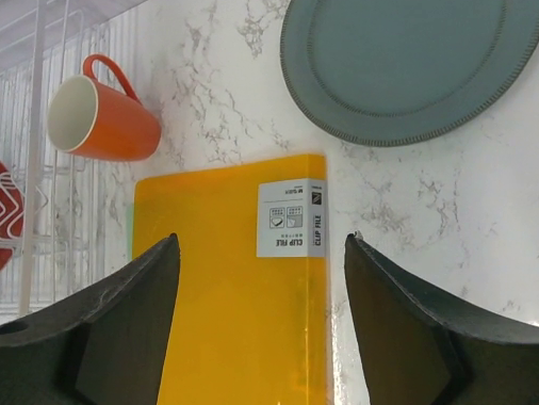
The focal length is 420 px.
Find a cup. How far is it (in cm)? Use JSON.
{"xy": [96, 122], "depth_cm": 40.6}
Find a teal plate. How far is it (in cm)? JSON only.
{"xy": [411, 29], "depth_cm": 36.0}
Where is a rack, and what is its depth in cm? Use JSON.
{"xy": [11, 49], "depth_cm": 62.9}
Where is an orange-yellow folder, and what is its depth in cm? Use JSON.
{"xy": [245, 365], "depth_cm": 38.5}
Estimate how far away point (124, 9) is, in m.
0.566
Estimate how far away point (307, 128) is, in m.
0.407
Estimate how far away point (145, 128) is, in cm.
47.1
